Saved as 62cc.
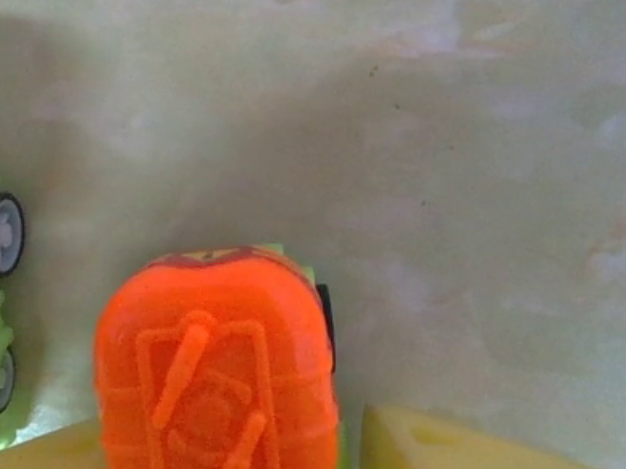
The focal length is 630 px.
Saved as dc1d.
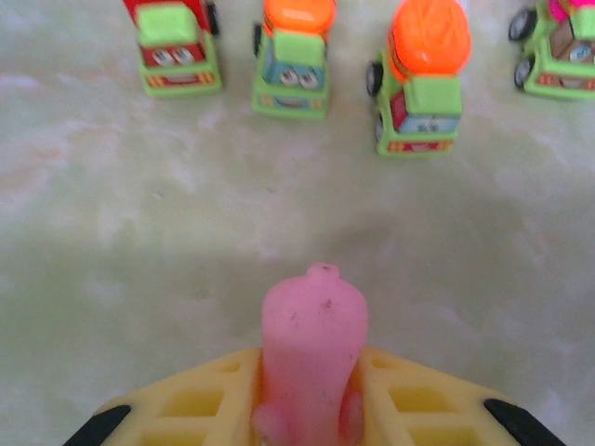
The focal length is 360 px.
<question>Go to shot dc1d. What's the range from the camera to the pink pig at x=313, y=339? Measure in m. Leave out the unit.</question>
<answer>0.077</answer>
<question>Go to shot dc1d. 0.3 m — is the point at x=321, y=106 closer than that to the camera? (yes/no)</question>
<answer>Yes</answer>
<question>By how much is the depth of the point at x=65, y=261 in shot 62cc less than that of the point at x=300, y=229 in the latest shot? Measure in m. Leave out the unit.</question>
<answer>0.042</answer>
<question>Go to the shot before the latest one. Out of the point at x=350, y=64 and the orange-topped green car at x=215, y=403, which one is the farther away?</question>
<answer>point at x=350, y=64</answer>
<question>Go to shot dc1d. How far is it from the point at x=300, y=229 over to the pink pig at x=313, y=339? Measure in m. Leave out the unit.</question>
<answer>0.065</answer>
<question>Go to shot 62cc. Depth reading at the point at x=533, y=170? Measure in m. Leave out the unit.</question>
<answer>0.099</answer>
